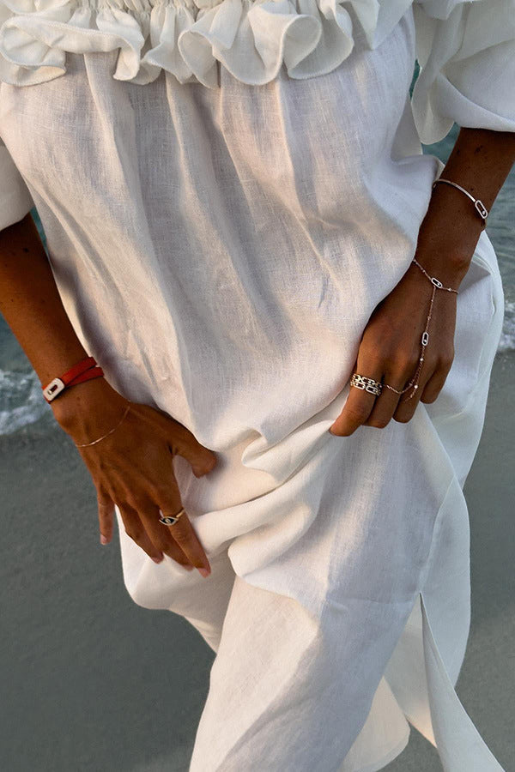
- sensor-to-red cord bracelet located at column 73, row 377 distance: 1165mm
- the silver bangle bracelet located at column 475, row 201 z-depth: 1150mm
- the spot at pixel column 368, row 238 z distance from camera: 1088mm
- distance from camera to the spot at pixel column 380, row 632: 1248mm
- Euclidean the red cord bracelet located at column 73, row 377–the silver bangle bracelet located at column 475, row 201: 371mm
